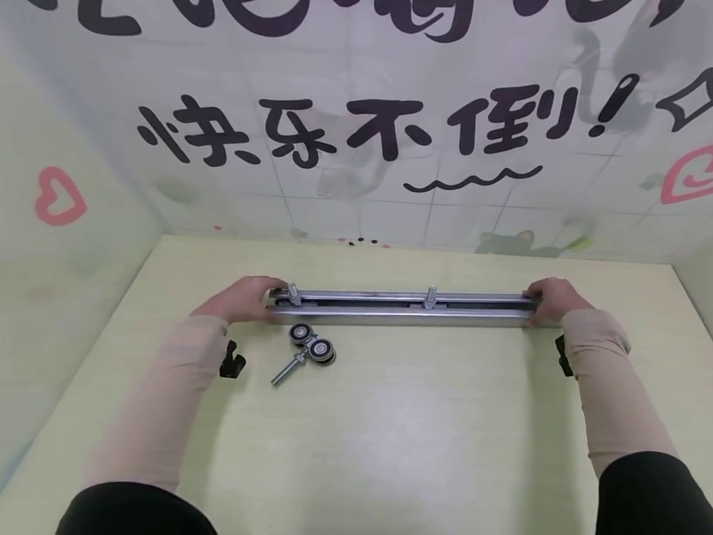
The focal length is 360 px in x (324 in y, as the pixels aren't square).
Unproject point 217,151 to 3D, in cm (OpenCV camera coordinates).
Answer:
(-19.2, -18.0, 52.4)

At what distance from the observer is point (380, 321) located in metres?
0.577

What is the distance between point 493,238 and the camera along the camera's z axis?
2.071ft

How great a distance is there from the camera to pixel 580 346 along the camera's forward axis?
383 mm

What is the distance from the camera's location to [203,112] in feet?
1.550

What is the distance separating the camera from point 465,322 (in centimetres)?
57.1

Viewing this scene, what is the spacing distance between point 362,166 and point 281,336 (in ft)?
1.056

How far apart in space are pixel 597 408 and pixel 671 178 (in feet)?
1.361

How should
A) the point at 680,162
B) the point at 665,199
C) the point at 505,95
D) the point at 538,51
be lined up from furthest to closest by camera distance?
1. the point at 665,199
2. the point at 680,162
3. the point at 505,95
4. the point at 538,51

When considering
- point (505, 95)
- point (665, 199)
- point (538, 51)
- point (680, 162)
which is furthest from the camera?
point (665, 199)

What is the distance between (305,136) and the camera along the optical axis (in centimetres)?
48.5

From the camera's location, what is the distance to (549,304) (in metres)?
0.497

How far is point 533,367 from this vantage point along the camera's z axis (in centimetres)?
54.2

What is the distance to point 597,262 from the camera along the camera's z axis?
2.074ft

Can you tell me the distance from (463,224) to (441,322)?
0.634 ft

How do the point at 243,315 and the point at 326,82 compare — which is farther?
the point at 243,315

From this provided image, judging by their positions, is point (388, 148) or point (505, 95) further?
point (388, 148)

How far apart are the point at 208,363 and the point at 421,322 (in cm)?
31.1

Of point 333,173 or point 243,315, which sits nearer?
point 243,315

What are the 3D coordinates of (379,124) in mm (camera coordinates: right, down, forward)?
(29, -202, 451)

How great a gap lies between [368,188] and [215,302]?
28.2 centimetres

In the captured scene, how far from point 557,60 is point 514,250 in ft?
1.229

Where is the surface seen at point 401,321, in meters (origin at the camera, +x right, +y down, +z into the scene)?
(0.075, 0.098, 0.575)
